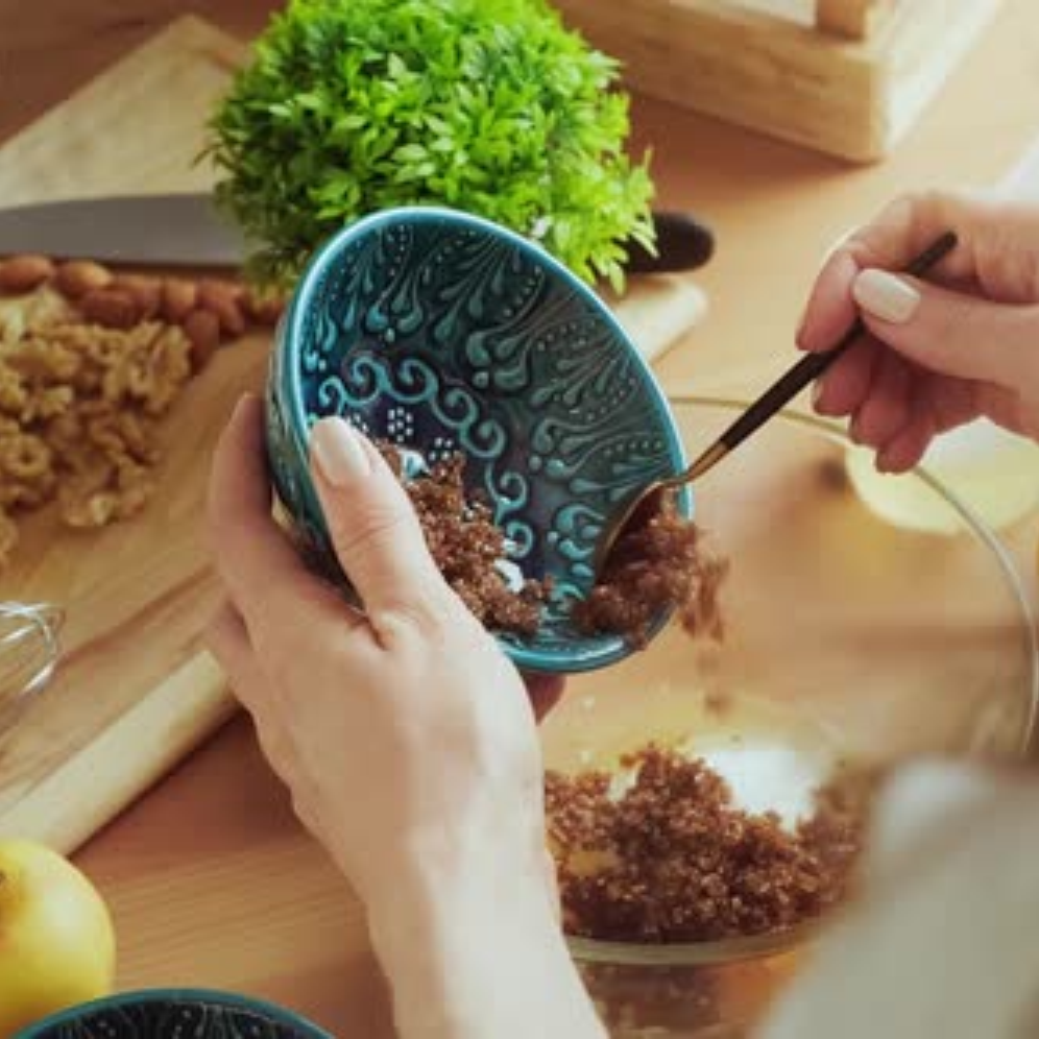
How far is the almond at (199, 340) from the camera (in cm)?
118.9
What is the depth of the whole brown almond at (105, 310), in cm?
120.0
